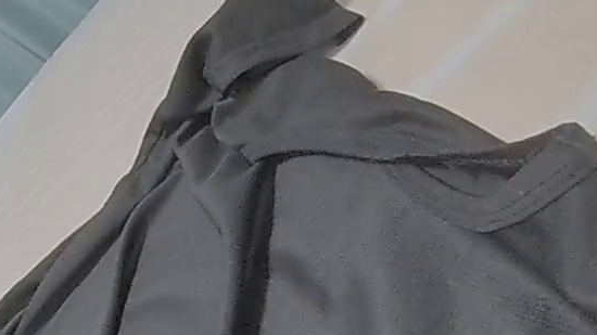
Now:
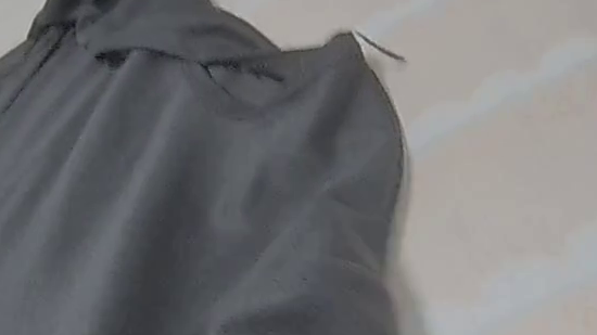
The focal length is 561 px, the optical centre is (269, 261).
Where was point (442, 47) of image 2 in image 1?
out of view
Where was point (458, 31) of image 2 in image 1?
out of view
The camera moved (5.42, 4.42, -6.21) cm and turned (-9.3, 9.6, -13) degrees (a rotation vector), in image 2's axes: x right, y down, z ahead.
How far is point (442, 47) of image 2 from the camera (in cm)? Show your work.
In image 1: out of view, so can't triangulate
Depth by eye ≈ 21.6 cm
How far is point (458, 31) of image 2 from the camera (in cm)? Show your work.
In image 1: out of view, so can't triangulate
Depth by eye ≈ 21.7 cm
